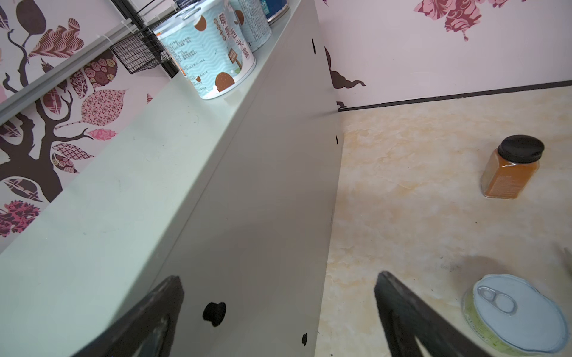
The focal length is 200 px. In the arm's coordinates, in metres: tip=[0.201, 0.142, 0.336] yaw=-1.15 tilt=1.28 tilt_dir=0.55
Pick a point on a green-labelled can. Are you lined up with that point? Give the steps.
Green-labelled can: pixel (514, 311)
Going straight down, the gripper lands at: (360, 350)
Error right in the image: about 0.185 m
Error up in the image: about 0.020 m
Image right, in the arm's axes = (cos(yaw), sin(yaw)) = (cos(-1.15), sin(-1.15)) = (0.408, -0.913)
Image up, in the arm's axes = (-sin(yaw), cos(yaw)) = (0.913, 0.408)
Move = error right * image right + error up * image up = 0.185 * (0.408, -0.913) + 0.020 * (0.913, 0.408) = (0.094, -0.161) m
Goal = tip + move = (0.201, 0.142) + (0.094, -0.161) = (0.295, -0.019) m
Distance to move = sqrt(0.094^2 + (-0.161)^2) = 0.186 m
Lined up (within 0.02 m)? 0.186 >= 0.02, so no
